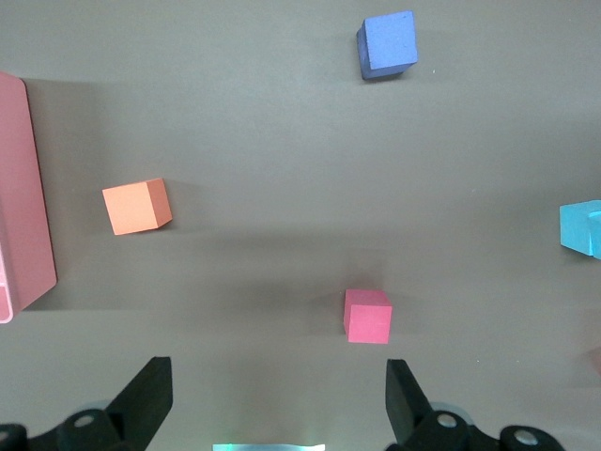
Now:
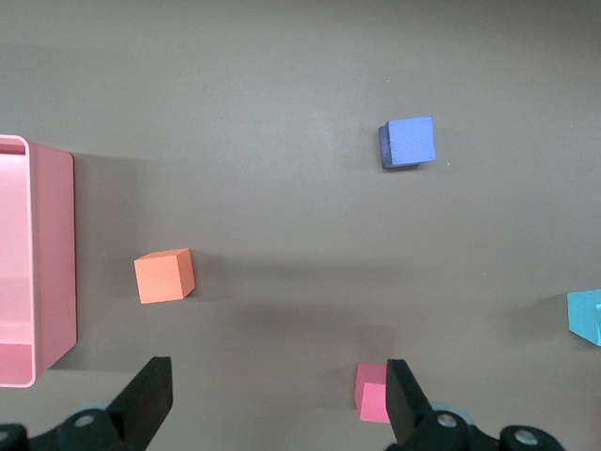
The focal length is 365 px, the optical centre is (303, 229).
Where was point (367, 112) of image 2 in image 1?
[343, 15]
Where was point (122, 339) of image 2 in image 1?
[102, 277]
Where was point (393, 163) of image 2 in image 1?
[373, 69]
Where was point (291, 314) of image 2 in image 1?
[274, 241]
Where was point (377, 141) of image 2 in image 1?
[354, 48]
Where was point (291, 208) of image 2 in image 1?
[266, 128]
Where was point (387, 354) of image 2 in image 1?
[374, 278]
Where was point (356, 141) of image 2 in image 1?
[332, 49]
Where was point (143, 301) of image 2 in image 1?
[116, 232]
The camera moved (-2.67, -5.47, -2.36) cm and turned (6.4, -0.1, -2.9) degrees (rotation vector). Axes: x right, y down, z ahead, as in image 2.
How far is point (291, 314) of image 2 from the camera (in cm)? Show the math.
Same point in image 1: (274, 241)
Lens distortion: small
Corrected for the turn = (274, 241) rotated by (-6.4, 0.1, 2.9) degrees = (273, 281)
Shift in y = 281 - 314 = -33 px
Pixels from centre = 281 - 229 = 52 px
Depth = (focal length × move down - pixels from centre × move ahead) / shift = (365 × (-5.47) - 52 × (-2.36)) / (-33) = (-1996.55 - (-122.72)) / (-33) = -1873.83 / (-33) = 56.8 cm
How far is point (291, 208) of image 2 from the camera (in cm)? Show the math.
Same point in image 1: (266, 128)
Lens distortion: small
Corrected for the turn = (266, 128) rotated by (-6.4, 0.1, 2.9) degrees = (272, 169)
Shift in y = 169 - 208 = -39 px
Pixels from centre = 169 - 229 = -60 px
Depth = (focal length × move down - pixels from centre × move ahead) / shift = (365 × (-5.47) - (-60) × (-2.36)) / (-39) = (-1996.55 - 141.6) / (-39) = -2138.15 / (-39) = 54.8 cm
